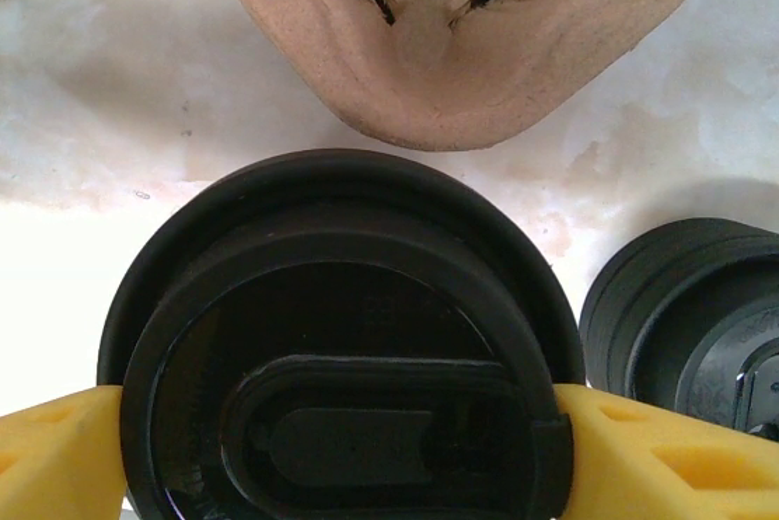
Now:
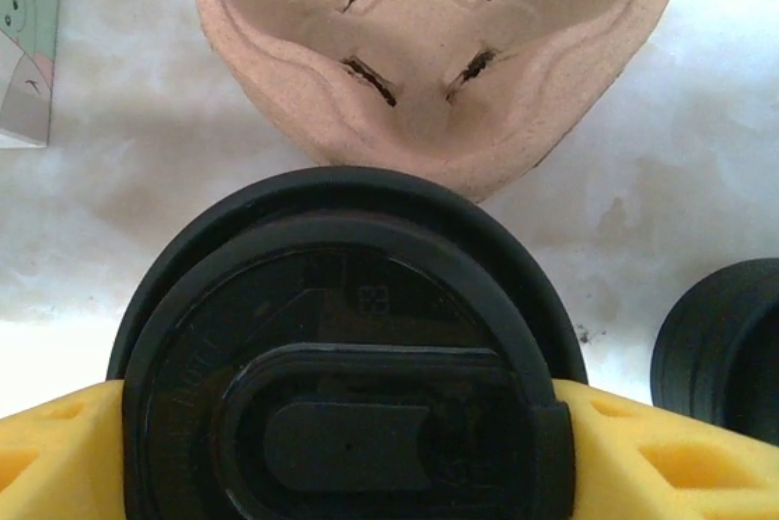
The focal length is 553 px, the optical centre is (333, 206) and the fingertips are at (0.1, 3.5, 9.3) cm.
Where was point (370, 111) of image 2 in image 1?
[369, 45]
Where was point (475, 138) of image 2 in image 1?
[472, 87]
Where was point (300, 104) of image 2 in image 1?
[295, 31]
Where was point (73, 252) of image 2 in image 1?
[34, 120]
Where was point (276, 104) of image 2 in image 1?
[269, 27]
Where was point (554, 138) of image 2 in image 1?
[551, 108]
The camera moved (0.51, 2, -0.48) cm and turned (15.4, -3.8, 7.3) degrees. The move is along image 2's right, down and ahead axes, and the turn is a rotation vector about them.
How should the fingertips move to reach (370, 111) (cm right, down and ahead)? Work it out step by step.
In image 1: (369, 45)
Lens distortion: small
Corrected for the turn = (369, 45) rotated by (-15.4, 3.8, -7.3) degrees = (393, 192)
Shift in y = 192 − 111 = 81 px
Pixels from centre = 192 − 206 = -14 px
Depth = (focal length × move down − pixels from centre × move ahead) ÷ shift = (553 × 2 − (-14) × (-0.48)) ÷ 81 = (1106 − 6.72) ÷ 81 = 1099.28 ÷ 81 = 13.6 cm
Right of the camera = (x − centre x) × depth ÷ focal length = (370 − 333) × 13.6 ÷ 553 = 0.9 cm
Down from the camera = (y − centre y) × depth ÷ focal length = (111 − 206) × 13.6 ÷ 553 = -2.3 cm
From the fingertips = (right, down, depth) − fingertips = (0.9, -2.3, 13.6) − (0.1, 3.5, 9.3) = (0.8, -5.8, 4.3) cm
Between the fingers? no
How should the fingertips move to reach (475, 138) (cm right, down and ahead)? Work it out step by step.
In image 1: (472, 87)
Lens distortion: small
Corrected for the turn = (472, 87) rotated by (-15.4, 3.8, -7.3) degrees = (501, 217)
Shift in y = 217 − 138 = 79 px
Pixels from centre = 217 − 206 = 11 px
Depth = (focal length × move down − pixels from centre × move ahead) ÷ shift = (553 × 2 − 11 × (-0.48)) ÷ 79 = (1106 − (-5.28)) ÷ 79 = 1111.28 ÷ 79 = 14.1 cm
Right of the camera = (x − centre x) × depth ÷ focal length = (475 − 333) × 14.1 ÷ 553 = 3.6 cm
Down from the camera = (y − centre y) × depth ÷ focal length = (138 − 206) × 14.1 ÷ 553 = -1.7 cm
From the fingertips = (right, down, depth) − fingertips = (3.6, -1.7, 14.1) − (0.1, 3.5, 9.3) = (3.5, -5.2, 4.8) cm
Between the fingers? no
